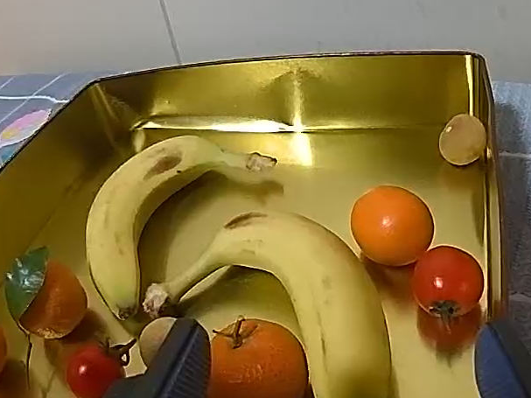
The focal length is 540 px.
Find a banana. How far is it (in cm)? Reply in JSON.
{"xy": [335, 300], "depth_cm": 19.3}
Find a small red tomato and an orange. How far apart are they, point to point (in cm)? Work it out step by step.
Small red tomato: pixel (447, 281), depth ≈ 20.4 cm
Orange: pixel (257, 383), depth ≈ 17.1 cm
Offset across the image ≈ 7.6 cm
Depth offset = 20.4 - 17.1 = 3.3 cm
Straight-line distance = √(offset across the image² + depth offset²) = √(7.6² + 3.3²) = 8.3 cm
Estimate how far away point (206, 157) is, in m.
0.299
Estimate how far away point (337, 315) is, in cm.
18.8
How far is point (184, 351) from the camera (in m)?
0.100
